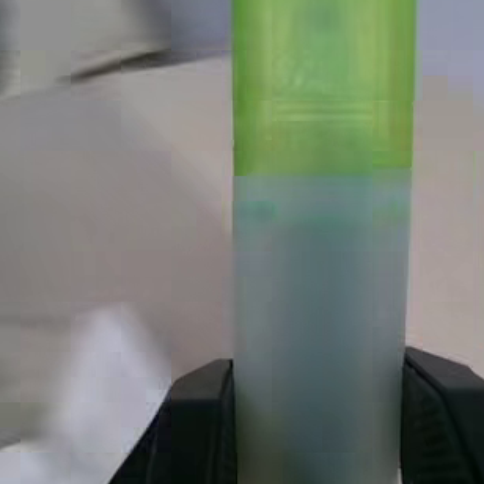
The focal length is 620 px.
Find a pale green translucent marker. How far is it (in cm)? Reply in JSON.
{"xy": [322, 16], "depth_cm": 7.8}
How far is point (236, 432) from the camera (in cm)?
8.7
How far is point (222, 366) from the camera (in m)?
0.089
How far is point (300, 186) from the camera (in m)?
0.079
